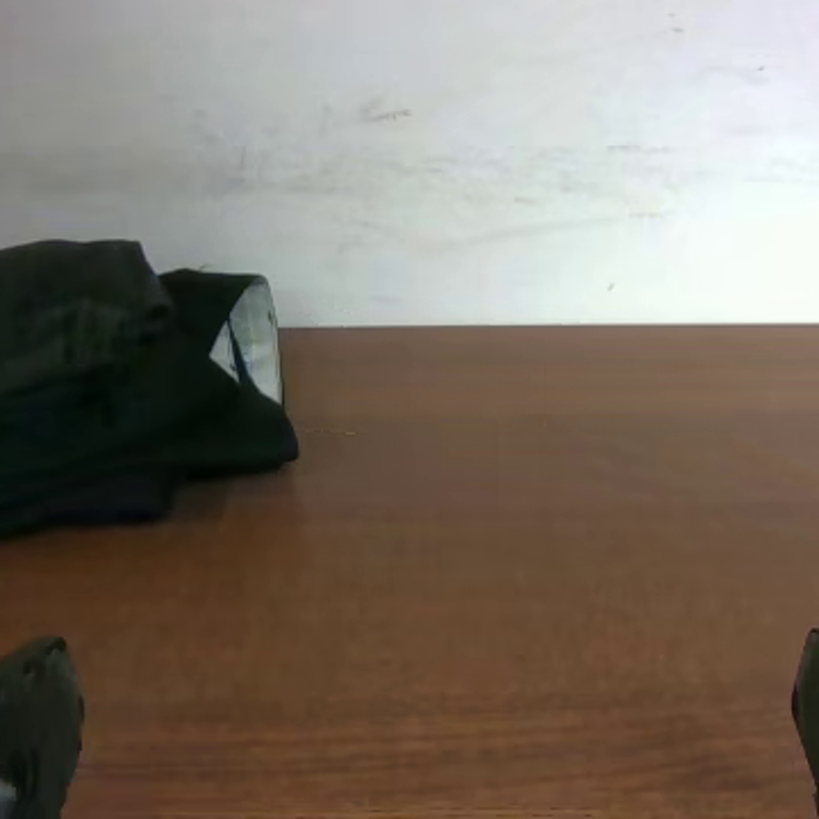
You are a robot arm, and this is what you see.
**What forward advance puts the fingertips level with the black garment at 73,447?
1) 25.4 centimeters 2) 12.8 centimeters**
1

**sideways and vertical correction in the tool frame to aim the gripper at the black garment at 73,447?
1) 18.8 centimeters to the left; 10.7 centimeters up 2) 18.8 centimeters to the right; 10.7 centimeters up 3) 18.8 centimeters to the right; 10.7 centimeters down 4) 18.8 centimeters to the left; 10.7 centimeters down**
4

